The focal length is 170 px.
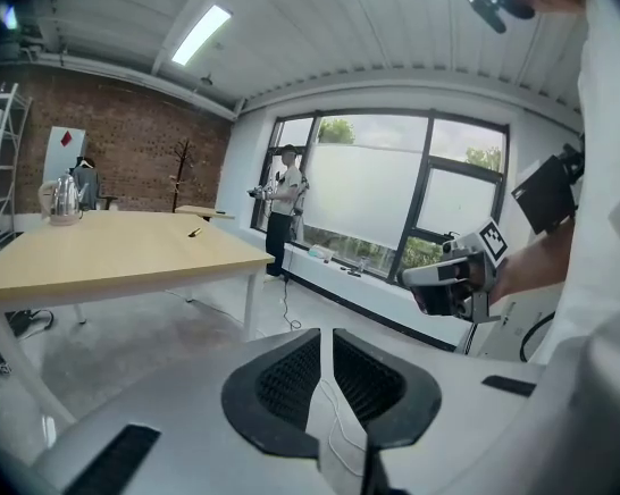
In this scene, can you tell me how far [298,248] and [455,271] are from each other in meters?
2.39

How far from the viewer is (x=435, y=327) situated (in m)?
1.33

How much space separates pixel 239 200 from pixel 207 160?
1.16 metres

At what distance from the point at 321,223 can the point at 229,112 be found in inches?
112.06

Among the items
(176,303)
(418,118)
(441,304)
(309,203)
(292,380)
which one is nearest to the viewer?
(292,380)

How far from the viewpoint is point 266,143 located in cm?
279.7

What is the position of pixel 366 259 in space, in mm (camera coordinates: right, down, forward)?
(690, 147, 2029)

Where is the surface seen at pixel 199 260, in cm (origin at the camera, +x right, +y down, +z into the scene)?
(-35.1, 4.1, 49.4)

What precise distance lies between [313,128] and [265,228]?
1866 mm

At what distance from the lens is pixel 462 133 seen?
1.27 m

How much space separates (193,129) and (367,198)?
131.14 inches

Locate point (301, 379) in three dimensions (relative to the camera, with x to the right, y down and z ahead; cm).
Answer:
(-0.6, 7.6, 8.4)

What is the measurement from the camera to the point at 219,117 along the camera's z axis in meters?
2.79

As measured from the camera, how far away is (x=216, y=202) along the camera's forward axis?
3.42 metres

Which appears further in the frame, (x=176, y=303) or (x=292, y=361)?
(x=176, y=303)

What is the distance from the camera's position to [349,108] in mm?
2000

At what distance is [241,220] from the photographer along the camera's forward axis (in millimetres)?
2963

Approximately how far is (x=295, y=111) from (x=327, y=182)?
1.47 m

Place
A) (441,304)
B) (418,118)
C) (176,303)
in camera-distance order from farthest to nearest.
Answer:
(418,118) > (176,303) > (441,304)

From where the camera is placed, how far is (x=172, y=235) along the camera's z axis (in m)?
0.64

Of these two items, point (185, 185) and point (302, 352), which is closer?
point (302, 352)

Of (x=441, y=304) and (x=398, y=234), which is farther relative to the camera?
(x=398, y=234)

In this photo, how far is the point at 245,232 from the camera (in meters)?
2.89
